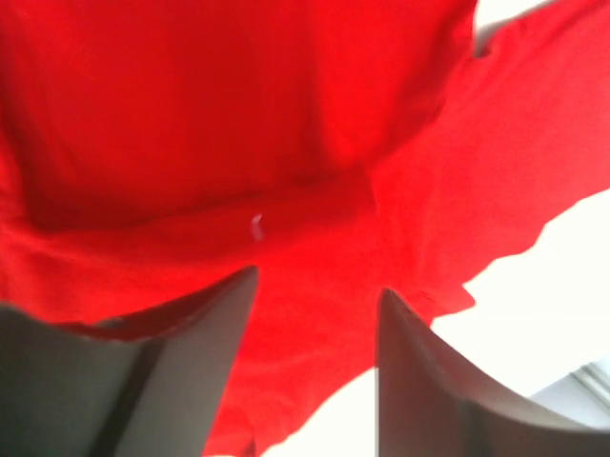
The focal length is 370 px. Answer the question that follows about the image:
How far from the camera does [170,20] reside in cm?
12.7

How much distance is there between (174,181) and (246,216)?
3.7 centimetres

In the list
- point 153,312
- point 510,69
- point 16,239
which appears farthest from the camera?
point 510,69

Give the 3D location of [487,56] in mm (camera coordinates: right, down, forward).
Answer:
(90, -88, 182)

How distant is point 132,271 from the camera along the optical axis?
0.163 metres

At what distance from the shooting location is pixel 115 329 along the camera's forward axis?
0.073m

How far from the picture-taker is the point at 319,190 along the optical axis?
0.619 ft

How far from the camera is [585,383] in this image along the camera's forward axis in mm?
506

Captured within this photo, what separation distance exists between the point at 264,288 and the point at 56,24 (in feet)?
0.453

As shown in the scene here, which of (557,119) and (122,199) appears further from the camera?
(557,119)

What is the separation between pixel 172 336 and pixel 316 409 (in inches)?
9.38

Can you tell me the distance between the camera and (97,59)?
122 mm

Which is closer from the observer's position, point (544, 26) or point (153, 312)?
point (153, 312)

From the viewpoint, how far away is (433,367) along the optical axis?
88mm

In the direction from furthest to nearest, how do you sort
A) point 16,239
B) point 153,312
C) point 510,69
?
1. point 510,69
2. point 16,239
3. point 153,312

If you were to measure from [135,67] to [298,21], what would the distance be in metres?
0.066

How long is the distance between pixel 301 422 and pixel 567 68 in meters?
0.286

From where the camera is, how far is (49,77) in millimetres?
118

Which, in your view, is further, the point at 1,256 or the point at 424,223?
the point at 424,223

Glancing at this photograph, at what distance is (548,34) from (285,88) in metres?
0.143

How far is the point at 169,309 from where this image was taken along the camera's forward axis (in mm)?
93

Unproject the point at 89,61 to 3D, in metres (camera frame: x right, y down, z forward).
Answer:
(-0.071, -0.057, 0.121)

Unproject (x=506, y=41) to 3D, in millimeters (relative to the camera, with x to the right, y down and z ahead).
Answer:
(100, -96, 183)
